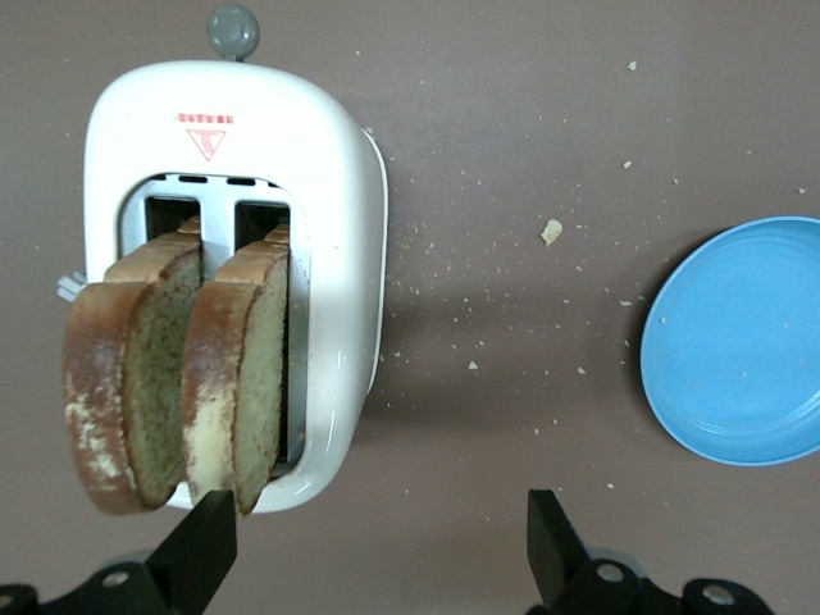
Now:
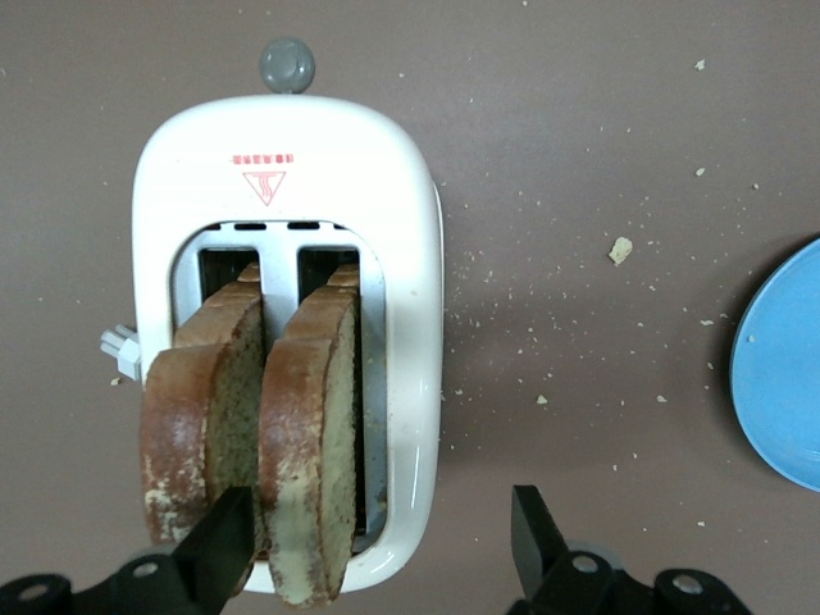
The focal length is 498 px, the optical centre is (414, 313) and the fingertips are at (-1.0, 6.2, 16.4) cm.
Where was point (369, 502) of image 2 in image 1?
[291, 437]
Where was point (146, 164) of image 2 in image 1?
[98, 115]
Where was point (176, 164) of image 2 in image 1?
[125, 117]
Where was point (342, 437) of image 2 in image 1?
[266, 377]
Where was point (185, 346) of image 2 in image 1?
[112, 281]
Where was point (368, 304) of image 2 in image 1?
[296, 257]
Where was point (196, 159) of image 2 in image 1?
[145, 114]
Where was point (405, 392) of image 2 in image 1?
[325, 336]
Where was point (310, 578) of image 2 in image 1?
[223, 489]
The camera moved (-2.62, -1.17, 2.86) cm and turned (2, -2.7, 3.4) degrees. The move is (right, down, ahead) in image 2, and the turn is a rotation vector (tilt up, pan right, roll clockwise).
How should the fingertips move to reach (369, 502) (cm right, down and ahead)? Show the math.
Match in image 1: (291, 437)
Lens distortion: small
With the camera's turn undone = (291, 437) rotated by (-2, 2.7, -3.4) degrees = (323, 461)
Disparity in x = 323 - 369 = -46 px
Pixels from centre = 323 - 414 = -91 px
Depth = (focal length × move right - pixels from centre × move ahead) / disparity = (498 × (-2.62) - (-91) × 2.86) / (-46) = (-1304.76 - (-260.26)) / (-46) = -1044.5 / (-46) = 22.7 cm
Right of the camera = (x - centre x) × depth / focal length = (369 - 414) × 22.7 / 498 = -2.1 cm
Down from the camera = (y - centre y) × depth / focal length = (502 - 313) × 22.7 / 498 = 8.6 cm
From the fingertips = (right, down, depth) - fingertips = (-2.1, 8.6, 22.7) - (-1.0, 6.2, 16.4) = (-1.1, 2.4, 6.3) cm
Would the fingertips close on that exact spot? no
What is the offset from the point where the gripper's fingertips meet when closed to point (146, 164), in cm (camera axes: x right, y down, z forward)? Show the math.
Match in image 1: (98, 115)
Lens distortion: small, but the parallax is too slight for a reliable depth
Estimated depth ≈ 19.6 cm
Right of the camera ≈ -10.7 cm
Down from the camera ≈ -5.9 cm
From the fingertips = (right, down, depth) - fingertips = (-10.7, -5.9, 19.6) - (-1.0, 6.2, 16.4) = (-9.7, -12.1, 3.2) cm
Would the fingertips close on that exact spot? no
